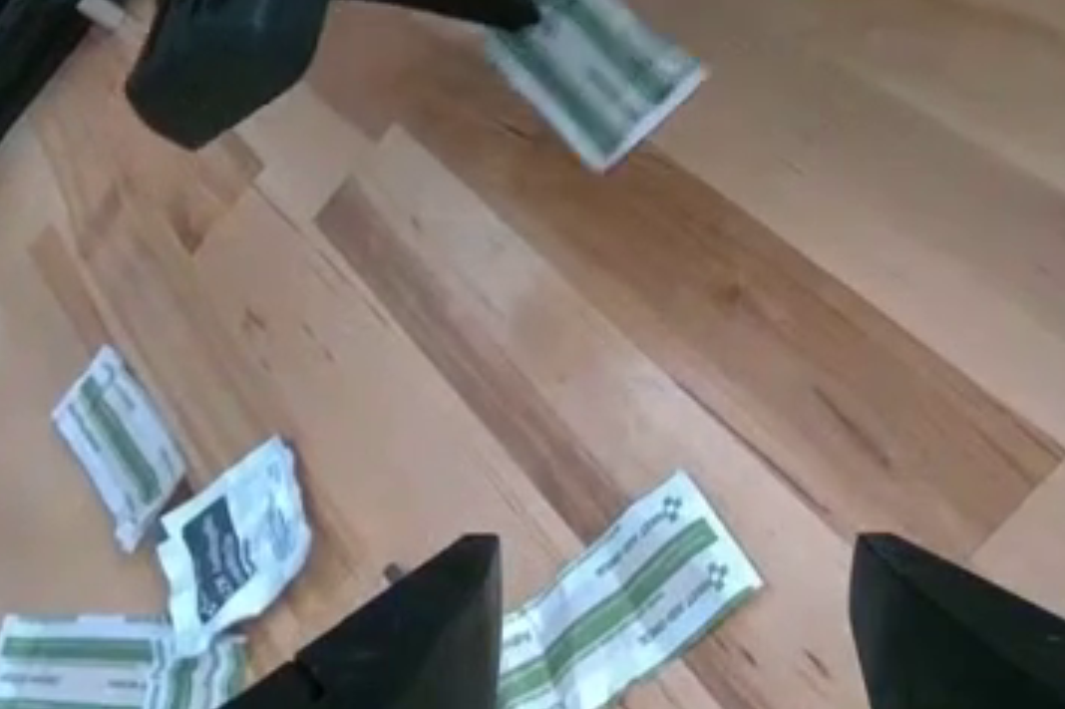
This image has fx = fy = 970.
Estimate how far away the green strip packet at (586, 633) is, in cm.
23.9
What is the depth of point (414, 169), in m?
0.31
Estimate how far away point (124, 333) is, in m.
0.36
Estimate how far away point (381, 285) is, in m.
0.30
